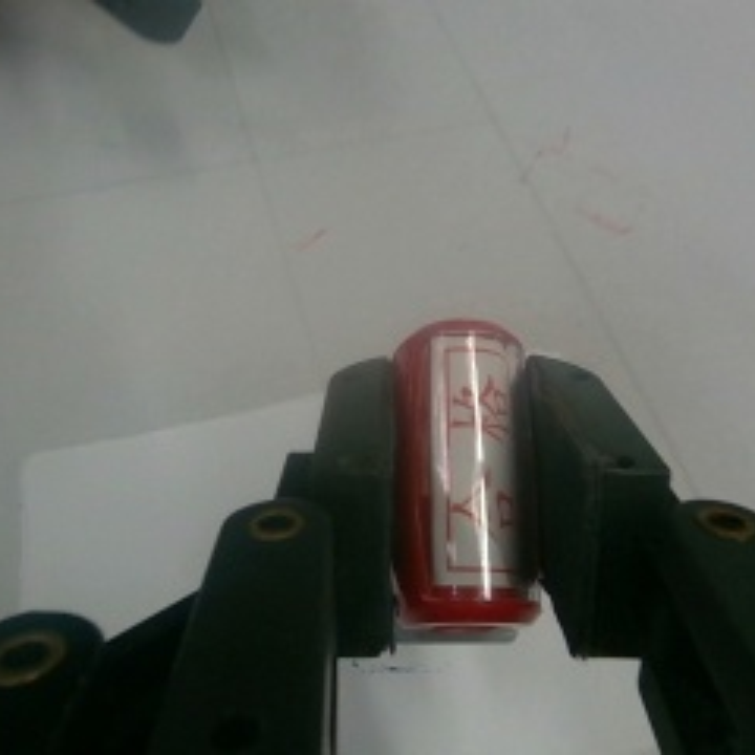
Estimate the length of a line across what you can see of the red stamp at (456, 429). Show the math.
Real size ≈ 4.4 cm
Edge pixels: (450, 321), (469, 626)
Apparent size = sqrt((469 - 450)^2 + (626 - 321)^2) = 306 px
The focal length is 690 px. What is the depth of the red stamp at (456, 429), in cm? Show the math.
Depth = focal length * real size / apparent size = 690 * 4.4 / 306 = 9.9 cm
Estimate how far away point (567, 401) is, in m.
0.089
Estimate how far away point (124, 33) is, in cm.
26.6
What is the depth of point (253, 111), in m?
0.252
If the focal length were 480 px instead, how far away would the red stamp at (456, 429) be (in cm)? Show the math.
Depth = focal length * real size / apparent size = 480 * 4.4 / 306 = 6.9 cm
